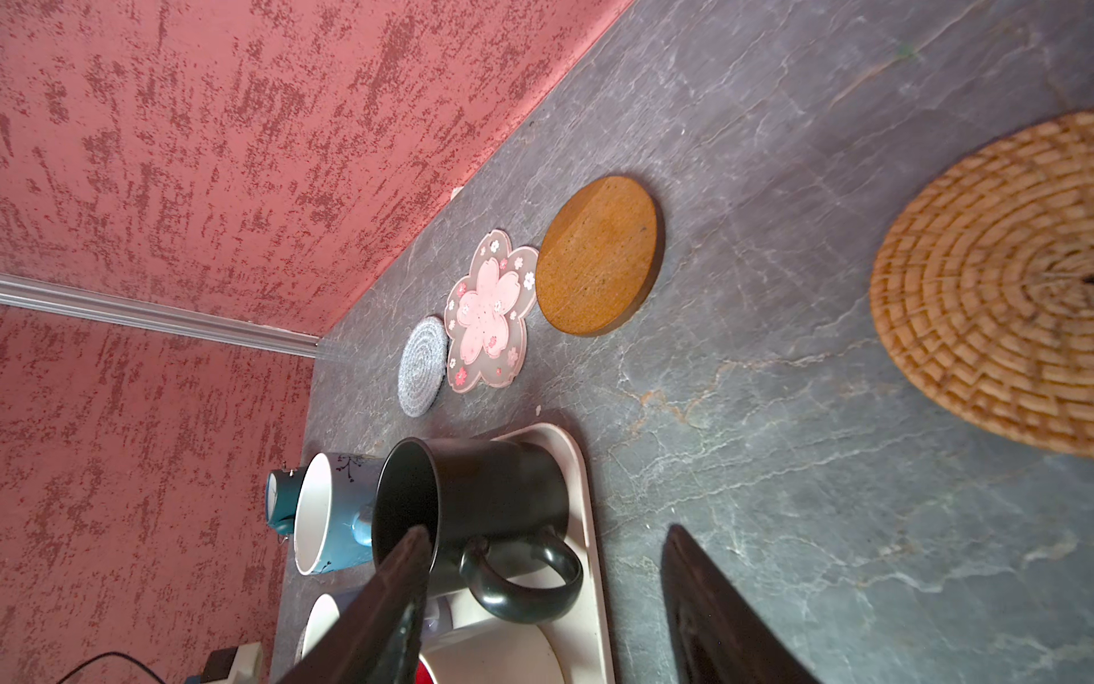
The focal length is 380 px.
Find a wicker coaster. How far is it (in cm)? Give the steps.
Position in the image: (995, 283)
Edge pixels: (981, 149), (981, 427)
Size in pixels = 427 - 149 = 278 px
Physical size ≈ 9.8 cm
Depth = focal length * physical size / size in pixels = 380 * 9.8 / 278 = 13.4 cm
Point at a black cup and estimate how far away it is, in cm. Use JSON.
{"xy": [491, 503], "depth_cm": 21.4}
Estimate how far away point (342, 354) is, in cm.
68.6
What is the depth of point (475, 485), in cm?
21.0
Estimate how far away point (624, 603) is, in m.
0.216
